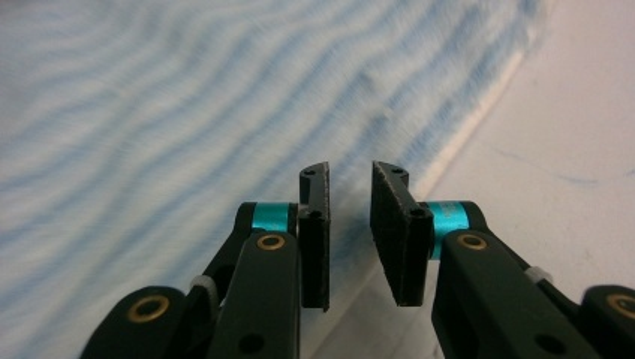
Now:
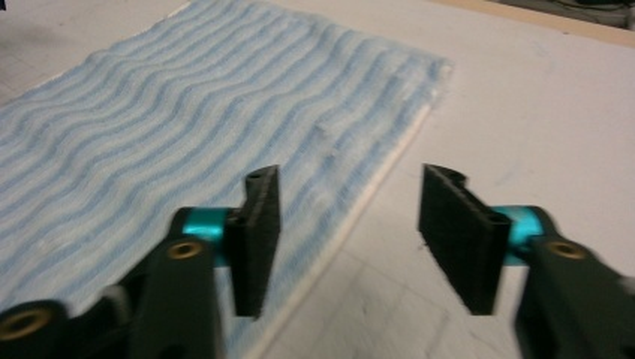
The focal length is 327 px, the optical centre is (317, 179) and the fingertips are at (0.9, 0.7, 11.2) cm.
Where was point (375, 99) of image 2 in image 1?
[445, 39]
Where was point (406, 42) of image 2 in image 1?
out of view
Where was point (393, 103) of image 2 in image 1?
[471, 47]
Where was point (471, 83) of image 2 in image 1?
[587, 20]
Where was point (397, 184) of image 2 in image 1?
[476, 161]
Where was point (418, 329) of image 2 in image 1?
out of view
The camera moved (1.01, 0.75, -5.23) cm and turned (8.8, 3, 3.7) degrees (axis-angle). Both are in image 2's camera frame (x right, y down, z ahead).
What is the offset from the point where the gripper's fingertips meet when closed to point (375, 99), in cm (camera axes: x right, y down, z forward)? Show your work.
Same point in image 1: (445, 39)
Lens distortion: small
With the camera's turn undone = (445, 39) rotated by (-8.8, -3, -3.7) degrees = (413, 90)
Disparity in x = 413 − 375 = 38 px
Pixels from centre = 413 − 317 = 96 px
Depth = (focal length × move right − pixels from centre × move ahead) / disparity = (327 × 1.01 − 96 × (-5.23)) / 38 = (330.27 − (-502.08)) / 38 = 832.35 / 38 = 21.9 cm
Right of the camera = (x − centre x) × depth / focal length = (375 − 317) × 21.9 / 327 = 3.9 cm
Down from the camera = (y − centre y) × depth / focal length = (99 − 179) × 21.9 / 327 = -5.4 cm
From the fingertips = (right, down, depth) − fingertips = (3.9, -5.4, 21.9) − (0.9, 0.7, 11.2) = (3.0, -6.1, 10.7) cm
Between the fingers? no
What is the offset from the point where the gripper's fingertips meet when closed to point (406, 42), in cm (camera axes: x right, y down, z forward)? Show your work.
Same point in image 1: out of view, so can't triangulate
Estimated depth ≈ 26.4 cm
Right of the camera = (x − centre x) × depth / focal length = (406 − 317) × 26.4 / 327 = 7.2 cm
Down from the camera = (y − centre y) × depth / focal length = (42 − 179) × 26.4 / 327 = -11.1 cm
From the fingertips = (right, down, depth) − fingertips = (7.2, -11.1, 26.4) − (0.9, 0.7, 11.2) = (6.3, -11.8, 15.2) cm
Between the fingers? no
